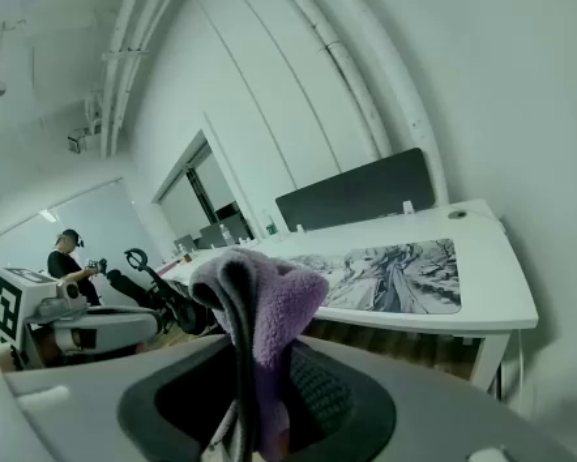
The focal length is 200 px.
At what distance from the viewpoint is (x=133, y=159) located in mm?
2572

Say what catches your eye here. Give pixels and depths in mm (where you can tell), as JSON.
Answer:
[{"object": "cloth", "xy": [265, 296], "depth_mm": 89}, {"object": "distant person", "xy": [67, 257]}]

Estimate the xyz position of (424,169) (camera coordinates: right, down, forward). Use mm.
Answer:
(531, -239, 688)

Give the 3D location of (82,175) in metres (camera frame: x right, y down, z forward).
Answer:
(-3.101, -0.902, 2.028)

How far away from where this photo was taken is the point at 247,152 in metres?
1.303

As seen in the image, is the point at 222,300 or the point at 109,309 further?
the point at 109,309

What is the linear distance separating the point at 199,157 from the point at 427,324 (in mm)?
2173

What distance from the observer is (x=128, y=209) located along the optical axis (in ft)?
8.283

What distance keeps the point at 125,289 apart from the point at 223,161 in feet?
7.048

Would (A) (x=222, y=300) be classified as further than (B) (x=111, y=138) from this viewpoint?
No

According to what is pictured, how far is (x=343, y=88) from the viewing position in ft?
2.432

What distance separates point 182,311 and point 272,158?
128.1 centimetres

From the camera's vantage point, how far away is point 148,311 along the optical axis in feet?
0.512

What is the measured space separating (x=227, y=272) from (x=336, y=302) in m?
0.467

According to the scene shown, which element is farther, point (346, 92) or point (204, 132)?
point (204, 132)

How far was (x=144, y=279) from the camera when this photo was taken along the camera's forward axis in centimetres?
253.7

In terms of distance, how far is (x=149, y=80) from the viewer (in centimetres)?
151.2

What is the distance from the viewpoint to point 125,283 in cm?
205.3
